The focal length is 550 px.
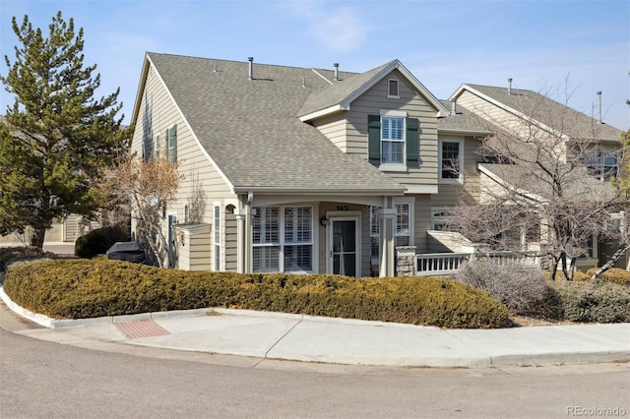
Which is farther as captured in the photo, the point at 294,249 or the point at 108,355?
the point at 294,249

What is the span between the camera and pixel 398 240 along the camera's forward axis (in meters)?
19.1

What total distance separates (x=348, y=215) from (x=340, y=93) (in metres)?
4.51

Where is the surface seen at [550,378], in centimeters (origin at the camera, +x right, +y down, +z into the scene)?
(369, 265, 858)

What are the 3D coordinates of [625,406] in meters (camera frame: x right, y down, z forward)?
(4.10, 2.60, 7.22)

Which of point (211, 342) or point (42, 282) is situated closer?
point (211, 342)

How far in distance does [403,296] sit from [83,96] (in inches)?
578

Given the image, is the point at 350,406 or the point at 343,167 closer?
the point at 350,406

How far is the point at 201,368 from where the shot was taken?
8430 mm

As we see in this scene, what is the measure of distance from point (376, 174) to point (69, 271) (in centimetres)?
890

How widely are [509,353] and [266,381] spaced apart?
438 centimetres

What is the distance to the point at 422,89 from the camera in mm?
18562

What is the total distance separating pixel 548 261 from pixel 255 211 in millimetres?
9730

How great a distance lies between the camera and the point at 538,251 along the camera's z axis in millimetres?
16688

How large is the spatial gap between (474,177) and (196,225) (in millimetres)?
11416

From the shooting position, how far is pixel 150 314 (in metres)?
11.8

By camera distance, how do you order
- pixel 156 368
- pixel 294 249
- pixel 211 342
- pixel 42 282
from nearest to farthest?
pixel 156 368 < pixel 211 342 < pixel 42 282 < pixel 294 249

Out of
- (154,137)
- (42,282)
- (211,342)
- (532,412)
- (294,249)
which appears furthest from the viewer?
(154,137)

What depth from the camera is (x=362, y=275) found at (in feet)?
56.4

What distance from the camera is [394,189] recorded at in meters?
15.6

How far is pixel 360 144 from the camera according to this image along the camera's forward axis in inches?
712

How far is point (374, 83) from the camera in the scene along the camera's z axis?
18031 mm

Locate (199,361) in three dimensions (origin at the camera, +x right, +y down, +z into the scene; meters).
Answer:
(-1.87, 2.46, 8.85)
